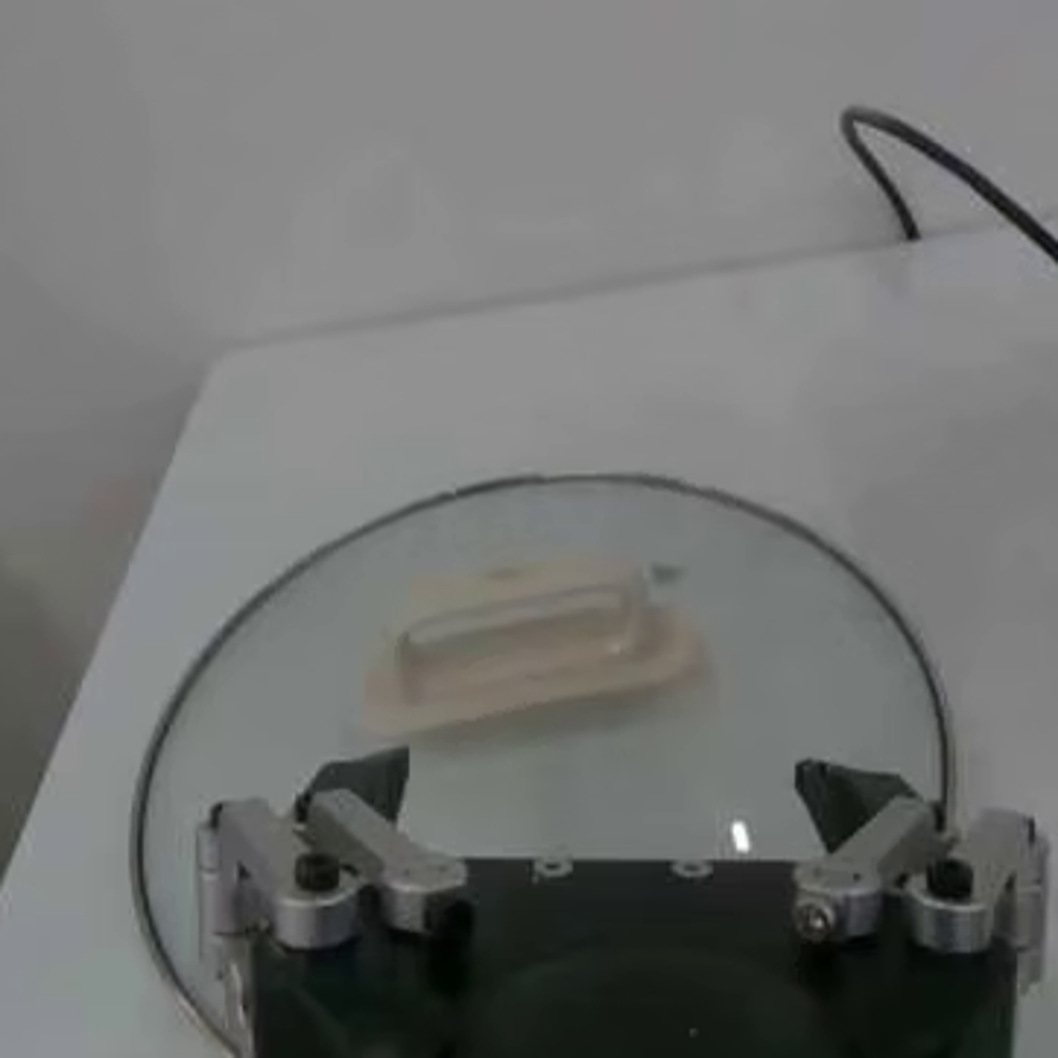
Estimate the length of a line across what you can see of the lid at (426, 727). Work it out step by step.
Actual span ≈ 28.3 cm
Opposite edges: (140, 800), (893, 608)
Apparent span = √((893 − 140)² + (800 − 608)²) = 777 px
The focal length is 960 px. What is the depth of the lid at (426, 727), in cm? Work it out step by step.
Depth = focal length × actual span ÷ apparent span = 960 × 28.3 ÷ 777 = 35.0 cm
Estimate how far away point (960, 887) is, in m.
0.15
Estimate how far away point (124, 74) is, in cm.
51.4
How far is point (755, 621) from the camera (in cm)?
36.4
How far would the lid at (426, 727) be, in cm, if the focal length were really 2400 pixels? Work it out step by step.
Depth = focal length × actual span ÷ apparent span = 2400 × 28.3 ÷ 777 = 87.4 cm
